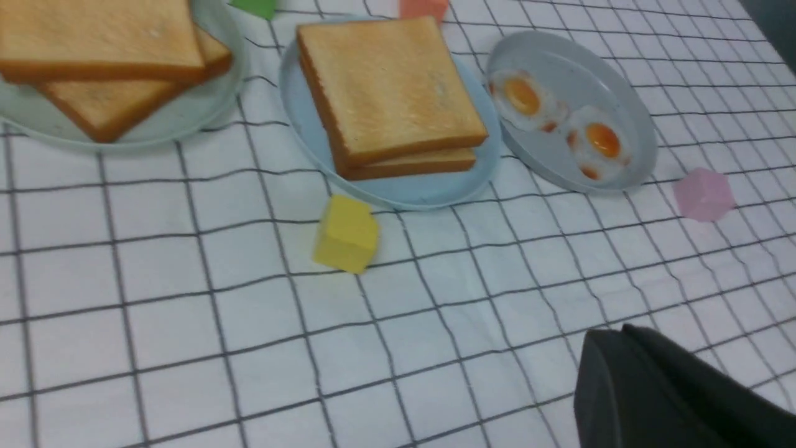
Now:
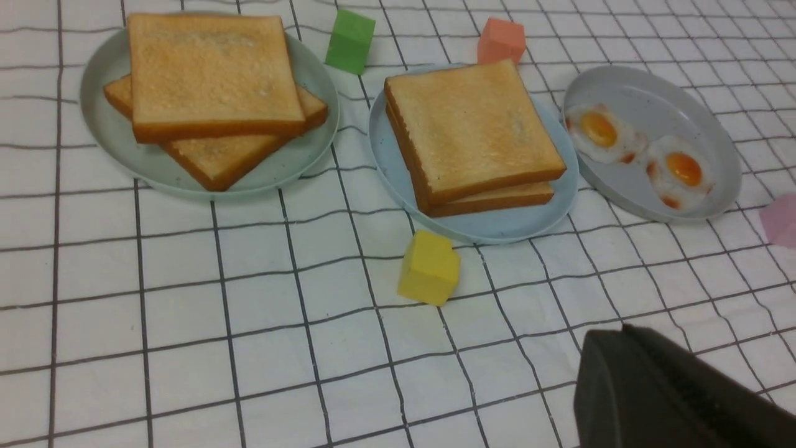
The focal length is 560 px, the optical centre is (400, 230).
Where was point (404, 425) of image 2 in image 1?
[319, 398]
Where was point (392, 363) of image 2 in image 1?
[306, 334]
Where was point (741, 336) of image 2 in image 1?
[653, 306]
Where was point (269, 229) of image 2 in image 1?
[166, 186]
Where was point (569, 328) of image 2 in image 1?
[489, 297]
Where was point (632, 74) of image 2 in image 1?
[556, 42]
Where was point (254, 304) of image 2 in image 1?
[151, 269]
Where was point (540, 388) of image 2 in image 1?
[459, 358]
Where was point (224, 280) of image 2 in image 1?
[115, 242]
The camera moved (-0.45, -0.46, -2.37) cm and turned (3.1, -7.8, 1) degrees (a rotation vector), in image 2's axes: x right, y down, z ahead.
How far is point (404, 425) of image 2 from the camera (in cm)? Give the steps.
Same point in image 1: (319, 398)
Lens distortion: small
Corrected for the turn = (319, 398) rotated by (-3.1, 7.8, -1) degrees = (398, 431)
Shift in x = 398 - 404 = -6 px, too small to triangulate
Estimated depth ~ 35.2 cm
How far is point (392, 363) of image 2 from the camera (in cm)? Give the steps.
Same point in image 1: (306, 334)
Lens distortion: small
Corrected for the turn = (306, 334) rotated by (-3.1, 7.8, -1) degrees = (385, 365)
Shift in x = 385 - 392 = -7 px, too small to triangulate
Estimated depth ~ 37.1 cm
